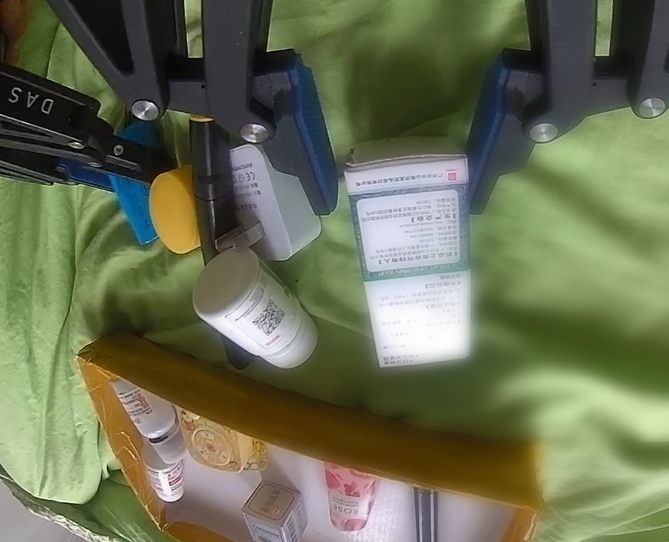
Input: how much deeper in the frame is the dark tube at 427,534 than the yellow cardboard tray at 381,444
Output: About 2.7 cm.
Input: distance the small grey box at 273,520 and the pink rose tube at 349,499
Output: About 6.4 cm.
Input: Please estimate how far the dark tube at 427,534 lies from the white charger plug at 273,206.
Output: About 21.4 cm.
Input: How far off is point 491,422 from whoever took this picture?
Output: About 15.7 cm.
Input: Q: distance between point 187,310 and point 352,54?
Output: About 16.9 cm.
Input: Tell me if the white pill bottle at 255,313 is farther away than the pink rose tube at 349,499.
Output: No.
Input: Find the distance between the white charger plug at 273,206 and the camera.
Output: About 14.2 cm.
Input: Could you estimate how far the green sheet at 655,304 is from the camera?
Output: About 10.4 cm.
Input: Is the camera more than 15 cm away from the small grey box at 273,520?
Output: Yes.
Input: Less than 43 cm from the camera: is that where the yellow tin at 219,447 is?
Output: Yes.
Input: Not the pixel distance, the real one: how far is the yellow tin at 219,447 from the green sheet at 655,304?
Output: About 24.7 cm.
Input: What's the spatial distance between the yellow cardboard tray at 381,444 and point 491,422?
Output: About 5.4 cm.
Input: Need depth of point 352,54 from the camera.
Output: About 12.0 cm.
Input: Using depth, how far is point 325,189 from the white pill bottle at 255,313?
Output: About 6.0 cm.
